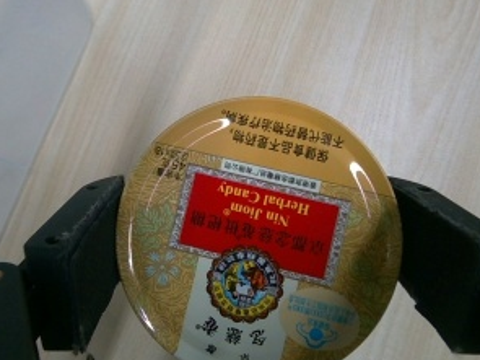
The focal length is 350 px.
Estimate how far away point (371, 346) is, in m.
0.157
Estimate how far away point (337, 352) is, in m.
0.079
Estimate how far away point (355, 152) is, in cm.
8.2
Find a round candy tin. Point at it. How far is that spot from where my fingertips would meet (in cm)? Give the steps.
Where the fingertips would meet: pixel (251, 199), depth ≈ 11.4 cm
Round candy tin: pixel (257, 245), depth ≈ 8.1 cm
Ahead = object depth - fingertip depth = 8.1 - 11.4 = -3.3 cm
Right of the fingertips ≈ -0.1 cm
Down from the fingertips ≈ 0.8 cm
Distance = sqrt(ahead^2 + right^2 + down^2) = sqrt((-3.3)^2 + (-0.1)^2 + 0.8^2) = 3.4 cm
